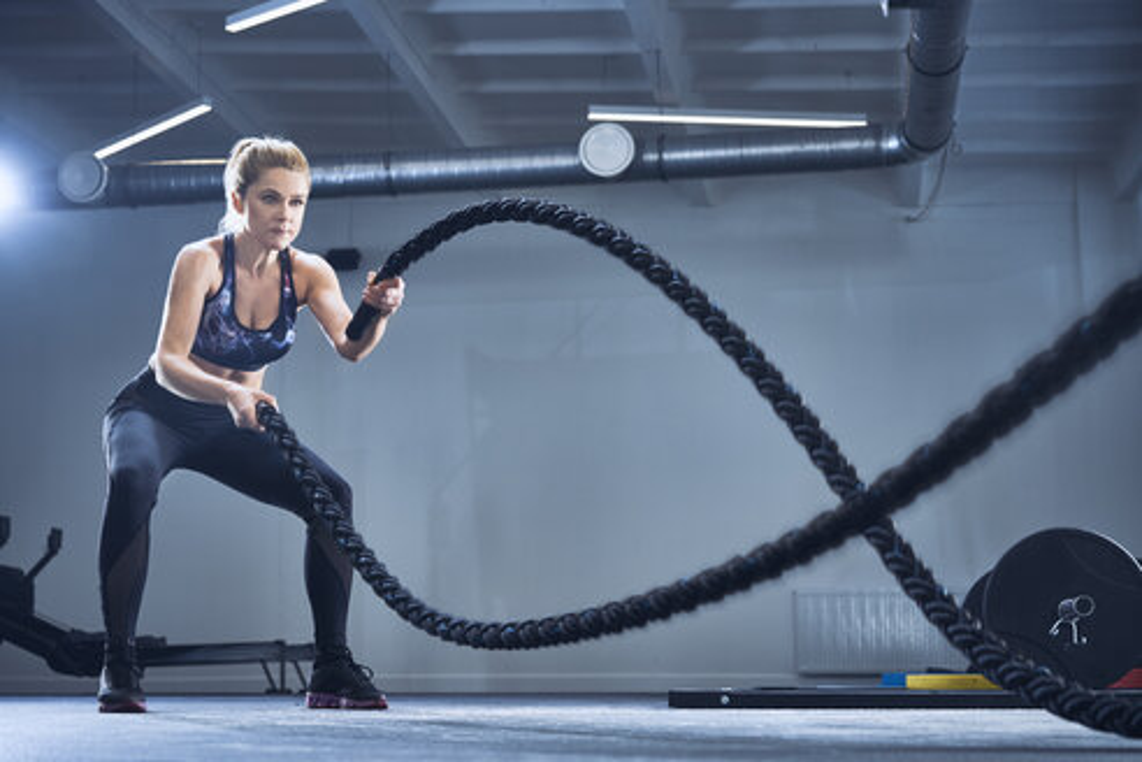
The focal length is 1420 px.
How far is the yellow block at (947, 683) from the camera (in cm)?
498.8
